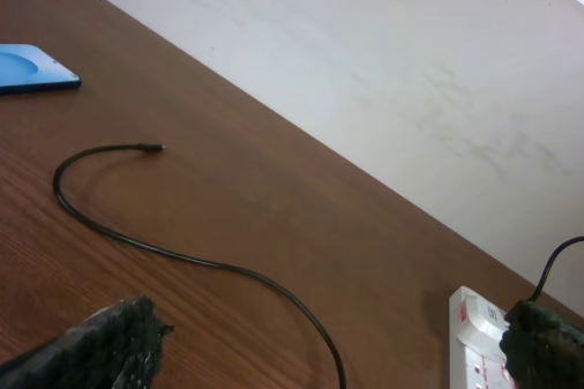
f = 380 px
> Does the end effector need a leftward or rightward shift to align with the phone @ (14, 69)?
Left, judging by the image.
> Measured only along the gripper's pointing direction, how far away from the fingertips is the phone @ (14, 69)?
Around 30.1cm forward.
